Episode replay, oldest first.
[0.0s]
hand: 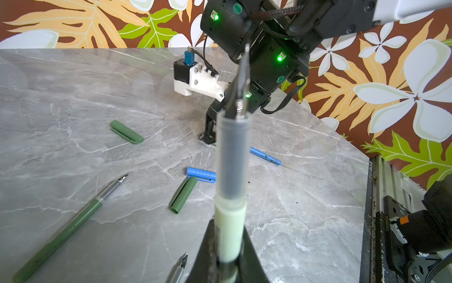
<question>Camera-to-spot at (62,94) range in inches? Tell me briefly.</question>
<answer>About 11.2 inches.</answer>
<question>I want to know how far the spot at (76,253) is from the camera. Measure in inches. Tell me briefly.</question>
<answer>The spot at (76,253) sits about 6.6 inches away.</answer>
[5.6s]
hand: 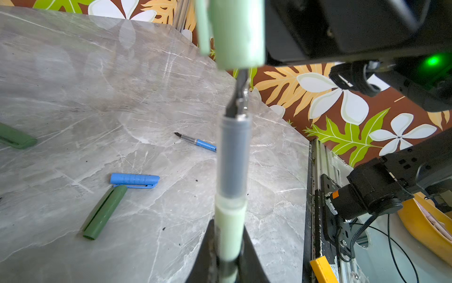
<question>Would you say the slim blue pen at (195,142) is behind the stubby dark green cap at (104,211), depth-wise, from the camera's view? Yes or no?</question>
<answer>Yes</answer>
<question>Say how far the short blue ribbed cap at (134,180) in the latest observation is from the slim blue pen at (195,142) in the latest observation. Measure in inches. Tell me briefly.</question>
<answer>Around 5.1 inches, point to point.</answer>
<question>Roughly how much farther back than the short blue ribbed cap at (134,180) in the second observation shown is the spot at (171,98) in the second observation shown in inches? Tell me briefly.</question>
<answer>Roughly 6.0 inches.</answer>
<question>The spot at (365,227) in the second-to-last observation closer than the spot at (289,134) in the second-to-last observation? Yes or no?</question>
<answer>Yes</answer>
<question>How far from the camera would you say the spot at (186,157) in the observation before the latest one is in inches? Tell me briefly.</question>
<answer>Estimated at 11.4 inches.</answer>
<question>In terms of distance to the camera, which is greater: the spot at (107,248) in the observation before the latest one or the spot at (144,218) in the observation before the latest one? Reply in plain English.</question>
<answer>The spot at (144,218) in the observation before the latest one, I'd say.</answer>
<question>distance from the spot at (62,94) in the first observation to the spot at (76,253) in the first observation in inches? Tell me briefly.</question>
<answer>Roughly 10.2 inches in a straight line.</answer>
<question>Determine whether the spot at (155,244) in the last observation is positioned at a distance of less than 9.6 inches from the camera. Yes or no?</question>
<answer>Yes</answer>
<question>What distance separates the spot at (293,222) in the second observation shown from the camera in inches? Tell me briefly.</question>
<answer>Depth: 12.4 inches.</answer>
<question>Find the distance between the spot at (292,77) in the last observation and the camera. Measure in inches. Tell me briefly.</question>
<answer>Its depth is about 23.1 inches.</answer>
